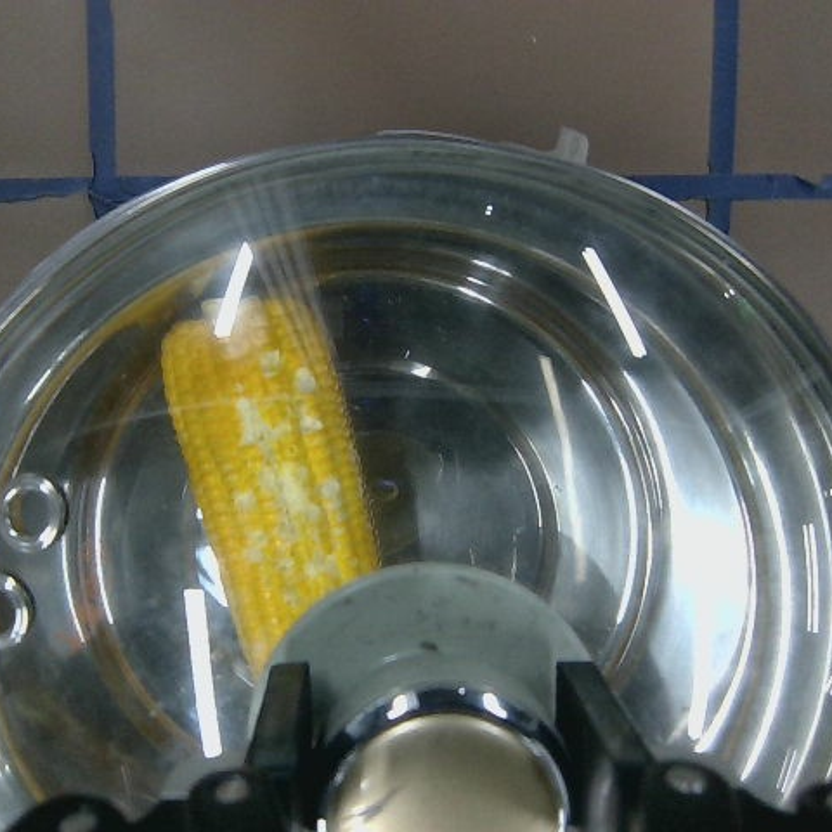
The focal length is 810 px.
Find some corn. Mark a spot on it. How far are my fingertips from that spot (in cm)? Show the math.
Where the fingertips would meet: at (432, 708), depth ≈ 16.0 cm
Corn: at (269, 477), depth ≈ 23.4 cm
Ahead = object depth - fingertip depth = 23.4 - 16.0 = 7.4 cm
Right of the fingertips ≈ -4.2 cm
Down from the fingertips ≈ -4.1 cm
Distance = √(ahead² + right² + down²) = √(7.4² + (-4.2)² + (-4.1)²) = 9.4 cm
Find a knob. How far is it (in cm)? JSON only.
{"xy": [430, 763], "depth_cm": 12.6}
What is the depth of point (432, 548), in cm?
27.2
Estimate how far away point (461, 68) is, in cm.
30.7
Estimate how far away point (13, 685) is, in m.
0.208
